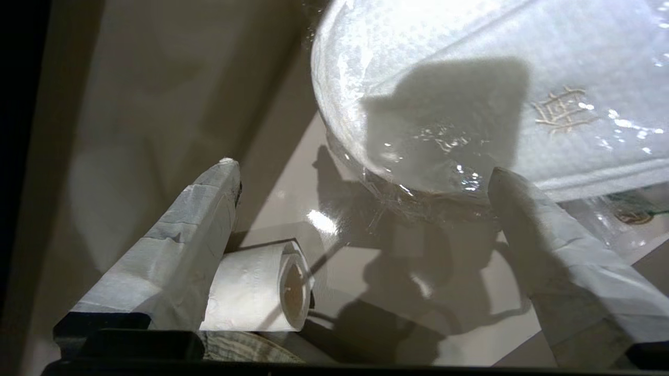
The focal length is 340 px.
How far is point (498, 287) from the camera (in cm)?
25.2
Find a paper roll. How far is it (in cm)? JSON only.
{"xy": [261, 289], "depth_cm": 25.1}
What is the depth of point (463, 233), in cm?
24.4
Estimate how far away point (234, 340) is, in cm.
29.2
